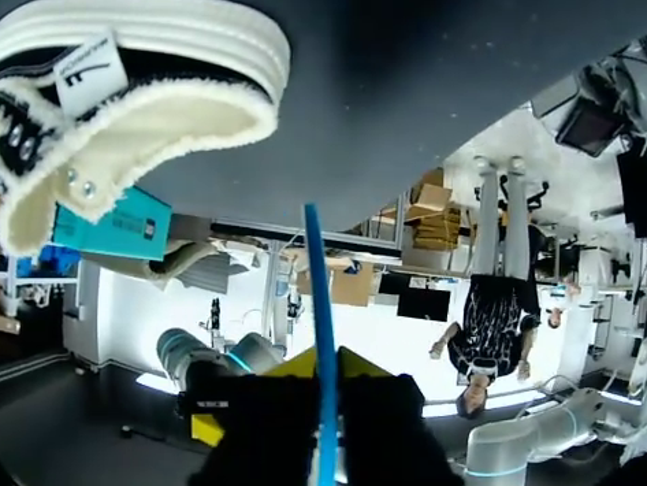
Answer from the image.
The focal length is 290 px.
Operator: Can you tell how far the shoe at column 127, row 93 is from the camera in centimeters? Tell me briefly.
Robot: The camera is 8.4 cm from the shoe at column 127, row 93.
Operator: what is distance of point column 512, row 85 to the camera
(Unit: centimeters) Tell me briefly.
Robot: I'd estimate 12.1 cm.
Operator: Range to point column 186, row 266 in centimeters? Tell me briefly.
Robot: The camera is 204.3 cm from point column 186, row 266.
Operator: Find the depth of point column 521, row 216. (Unit: centimeters) Tell me briefly.
Robot: It's about 153.2 cm away.
